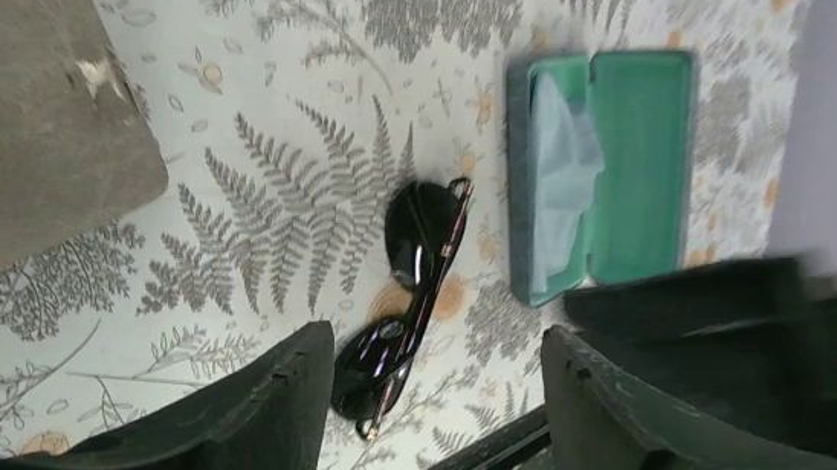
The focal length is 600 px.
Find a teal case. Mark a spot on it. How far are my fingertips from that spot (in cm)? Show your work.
Where the fingertips would meet: at (434, 334), depth ≈ 14.9 cm
Teal case: at (634, 92), depth ≈ 37.2 cm
Forward = object depth - fingertip depth = 37.2 - 14.9 = 22.3 cm
Right of the fingertips ≈ 12.2 cm
Down from the fingertips ≈ -12.3 cm
Total distance = √(forward² + right² + down²) = √(22.3² + 12.2² + (-12.3)²) = 28.2 cm
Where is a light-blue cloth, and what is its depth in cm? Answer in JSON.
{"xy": [570, 160], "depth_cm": 38.8}
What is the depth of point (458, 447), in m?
0.406
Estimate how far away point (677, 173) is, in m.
0.365
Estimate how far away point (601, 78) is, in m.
0.385
